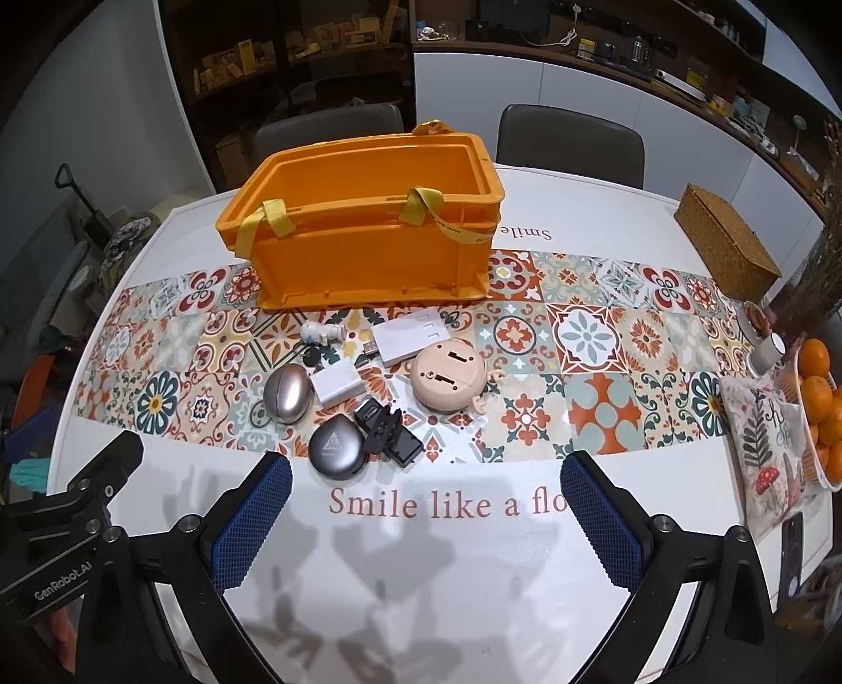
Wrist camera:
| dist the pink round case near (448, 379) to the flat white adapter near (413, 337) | 7.2 centimeters |
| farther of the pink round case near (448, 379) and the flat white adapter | the flat white adapter |
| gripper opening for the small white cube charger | 4.8 centimeters |
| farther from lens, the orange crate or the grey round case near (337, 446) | the orange crate |
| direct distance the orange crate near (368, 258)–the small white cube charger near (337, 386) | 13.7 centimeters |
